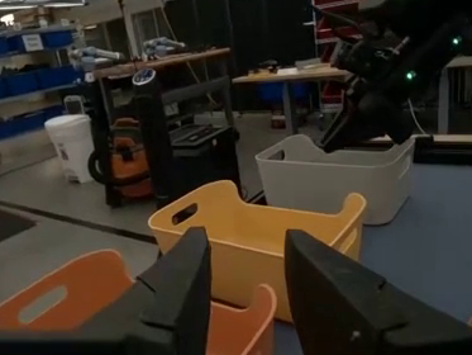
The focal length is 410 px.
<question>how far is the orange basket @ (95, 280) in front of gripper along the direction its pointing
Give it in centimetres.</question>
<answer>about 22.9 cm</answer>
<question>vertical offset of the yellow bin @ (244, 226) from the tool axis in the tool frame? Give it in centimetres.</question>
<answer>17.7 cm down</answer>
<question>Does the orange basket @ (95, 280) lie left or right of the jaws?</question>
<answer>left</answer>
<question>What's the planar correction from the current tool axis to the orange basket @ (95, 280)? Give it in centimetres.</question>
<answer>12.3 cm to the left, 16.4 cm down</answer>
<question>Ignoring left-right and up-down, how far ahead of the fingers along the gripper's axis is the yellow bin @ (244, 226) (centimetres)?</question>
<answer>about 36.8 cm</answer>
